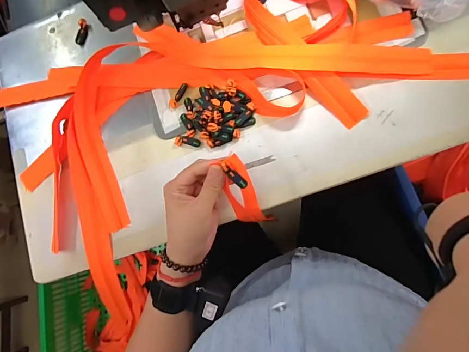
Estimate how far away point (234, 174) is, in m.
0.331
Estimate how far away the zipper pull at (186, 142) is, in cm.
41.3
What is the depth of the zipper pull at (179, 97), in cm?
42.5
